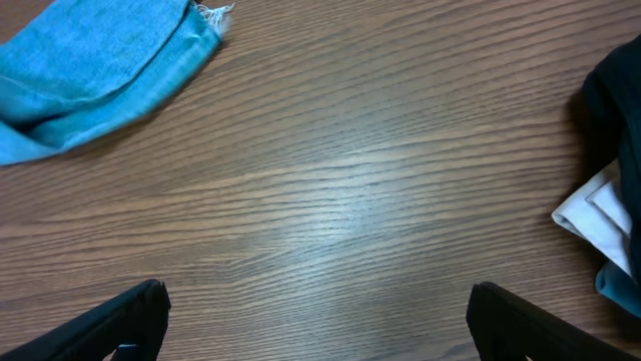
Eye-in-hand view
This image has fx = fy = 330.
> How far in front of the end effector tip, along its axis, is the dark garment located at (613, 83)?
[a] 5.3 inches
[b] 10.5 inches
a
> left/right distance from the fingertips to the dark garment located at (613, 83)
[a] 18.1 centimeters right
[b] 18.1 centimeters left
a
